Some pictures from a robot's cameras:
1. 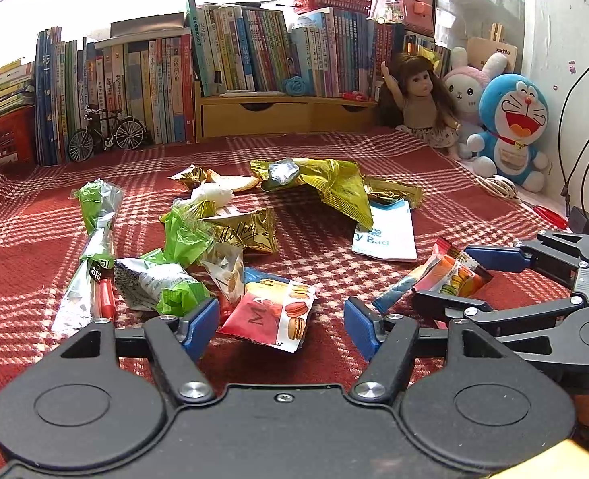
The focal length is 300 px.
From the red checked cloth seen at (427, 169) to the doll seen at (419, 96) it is 9.0 inches.
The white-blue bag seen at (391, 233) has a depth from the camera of 11.7 inches.
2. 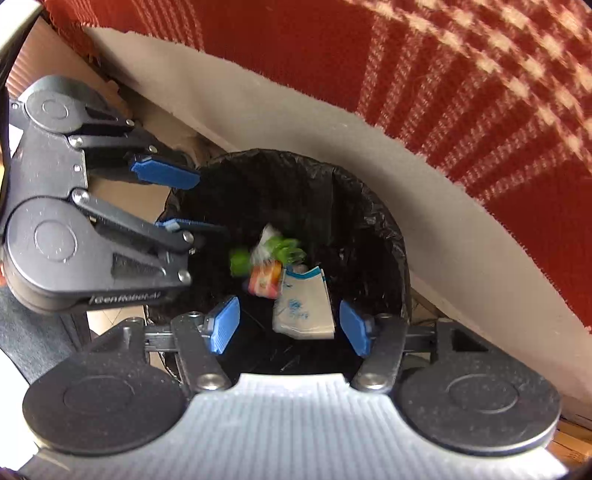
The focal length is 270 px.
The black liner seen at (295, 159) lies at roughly 10.5 inches from the camera.
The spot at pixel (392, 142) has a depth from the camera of 8.4 inches.
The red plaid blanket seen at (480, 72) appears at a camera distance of 2.5 inches.
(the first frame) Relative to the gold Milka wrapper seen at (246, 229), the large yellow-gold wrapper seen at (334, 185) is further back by 1.7 inches.
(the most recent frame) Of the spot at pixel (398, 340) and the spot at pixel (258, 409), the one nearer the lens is the spot at pixel (258, 409).
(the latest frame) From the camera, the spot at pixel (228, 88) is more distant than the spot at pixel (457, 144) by 9.1 inches.
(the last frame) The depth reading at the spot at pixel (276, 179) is 11.9 inches.
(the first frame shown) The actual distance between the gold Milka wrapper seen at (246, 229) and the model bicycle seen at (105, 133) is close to 18.8 inches.
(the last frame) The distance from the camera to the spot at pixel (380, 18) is 2.8 inches.
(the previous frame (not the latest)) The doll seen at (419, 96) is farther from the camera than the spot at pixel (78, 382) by 21.6 inches.
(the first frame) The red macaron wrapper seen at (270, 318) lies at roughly 6.7 inches from the camera.
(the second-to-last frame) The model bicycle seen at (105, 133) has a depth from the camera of 19.8 inches.
